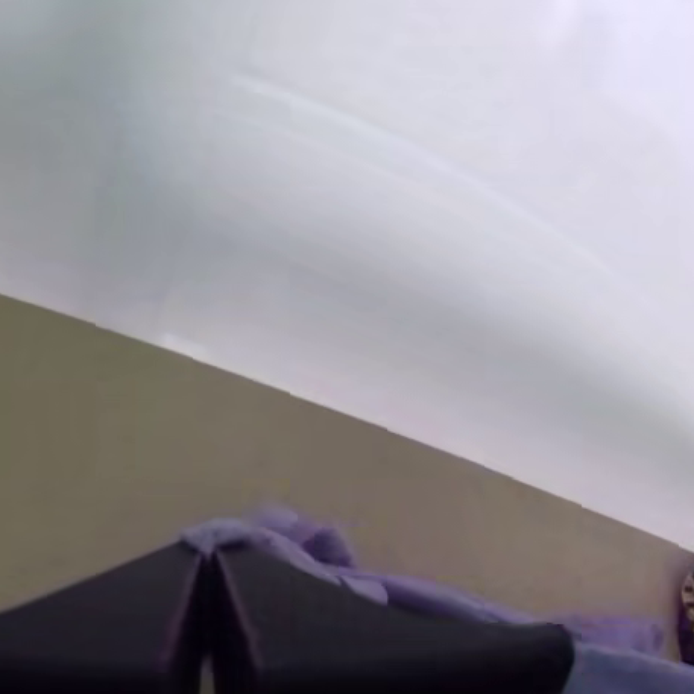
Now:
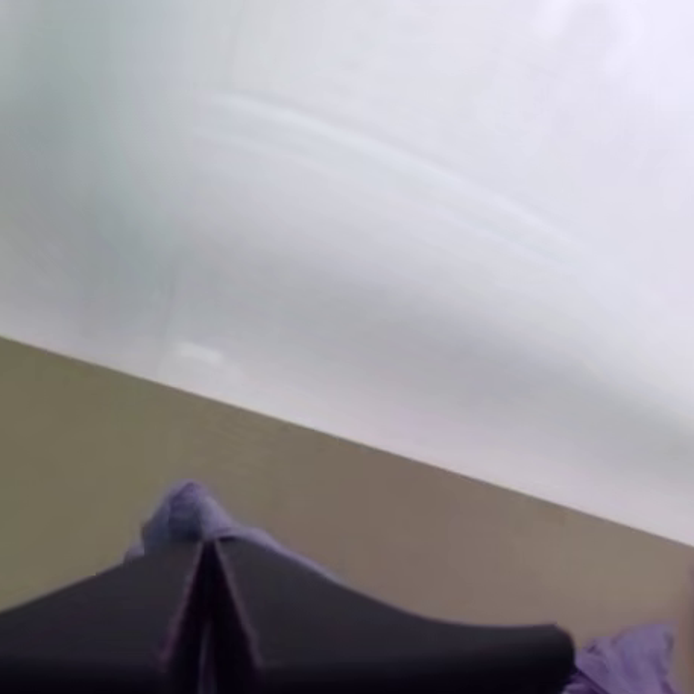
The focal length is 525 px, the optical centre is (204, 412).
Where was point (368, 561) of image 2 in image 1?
[357, 528]
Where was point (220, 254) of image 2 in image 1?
[229, 226]
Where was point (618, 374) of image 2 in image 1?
[600, 366]
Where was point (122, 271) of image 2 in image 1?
[132, 237]
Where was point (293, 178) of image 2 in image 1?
[305, 157]
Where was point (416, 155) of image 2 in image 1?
[421, 143]
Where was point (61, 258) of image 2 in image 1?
[73, 223]
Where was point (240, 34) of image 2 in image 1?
[267, 19]
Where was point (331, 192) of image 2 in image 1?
[339, 172]
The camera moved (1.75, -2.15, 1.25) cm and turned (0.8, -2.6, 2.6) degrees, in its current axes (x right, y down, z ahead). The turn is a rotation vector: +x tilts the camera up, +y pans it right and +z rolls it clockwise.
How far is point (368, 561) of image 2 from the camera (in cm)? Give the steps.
In image 1: (357, 528)
Lens distortion: too large to triangulate
Depth ~ 36.6 cm
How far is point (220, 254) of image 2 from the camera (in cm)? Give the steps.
In image 1: (229, 226)
Lens distortion: too large to triangulate
Depth ~ 35.9 cm
